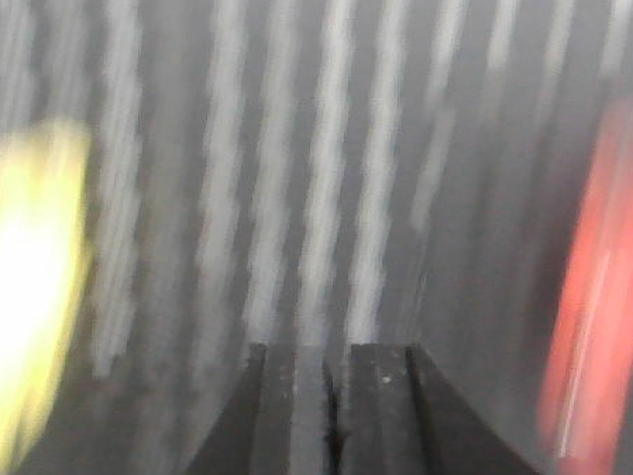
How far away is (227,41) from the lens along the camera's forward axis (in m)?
0.20

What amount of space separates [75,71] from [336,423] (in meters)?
0.15

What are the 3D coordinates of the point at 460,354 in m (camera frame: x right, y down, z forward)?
(0.043, 0.035, 0.209)

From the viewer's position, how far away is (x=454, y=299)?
20.8 cm

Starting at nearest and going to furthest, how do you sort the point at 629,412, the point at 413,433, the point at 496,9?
the point at 413,433 < the point at 496,9 < the point at 629,412

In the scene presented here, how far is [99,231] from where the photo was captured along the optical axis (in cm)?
21.8

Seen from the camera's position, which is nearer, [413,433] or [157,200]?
[413,433]

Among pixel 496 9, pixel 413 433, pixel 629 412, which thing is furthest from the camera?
pixel 629 412

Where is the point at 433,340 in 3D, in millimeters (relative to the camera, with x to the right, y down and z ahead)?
(35, 31, 212)

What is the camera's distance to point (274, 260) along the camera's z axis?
215 mm

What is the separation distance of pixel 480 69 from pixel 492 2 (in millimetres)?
18

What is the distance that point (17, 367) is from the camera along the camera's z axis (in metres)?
0.23

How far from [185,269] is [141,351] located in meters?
0.03

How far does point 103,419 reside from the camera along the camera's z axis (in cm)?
22.8

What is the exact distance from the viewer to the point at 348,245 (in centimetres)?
21.3

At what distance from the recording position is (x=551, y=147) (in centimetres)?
19.3

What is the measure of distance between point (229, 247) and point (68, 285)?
0.05 metres

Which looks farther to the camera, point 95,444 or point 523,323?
point 95,444

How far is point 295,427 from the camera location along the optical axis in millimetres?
89

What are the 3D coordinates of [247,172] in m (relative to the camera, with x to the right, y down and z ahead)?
(-0.021, -0.020, 0.210)

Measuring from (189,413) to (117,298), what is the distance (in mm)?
43

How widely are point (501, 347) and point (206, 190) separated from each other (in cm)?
10.0

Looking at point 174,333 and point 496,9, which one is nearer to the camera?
point 496,9
